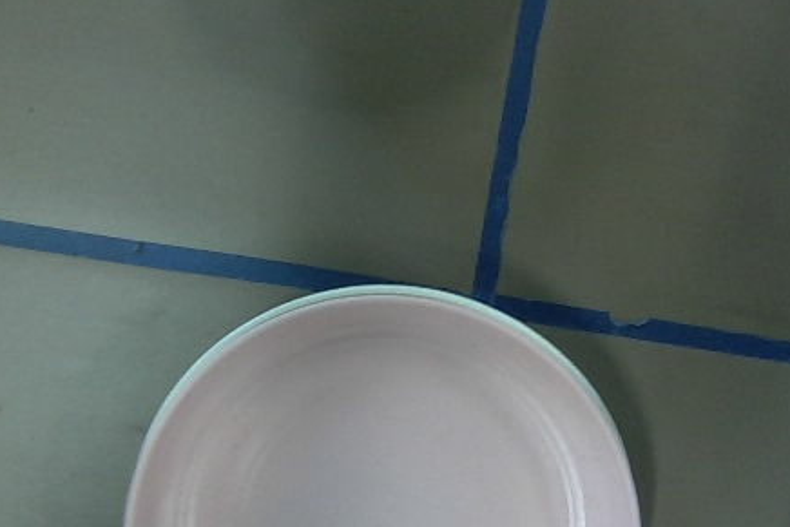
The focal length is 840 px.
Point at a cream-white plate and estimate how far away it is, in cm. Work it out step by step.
Pixel: (383, 464)
Endpoints: (125, 515), (638, 515)
Size in the image = 638 - 125 = 513 px
Real size ≈ 20.2 cm
Depth = focal length × real size / size in the image = 840 × 20.2 / 513 = 33.1 cm
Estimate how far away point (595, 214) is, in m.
0.349
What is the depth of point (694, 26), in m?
0.340
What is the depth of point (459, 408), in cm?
34.8
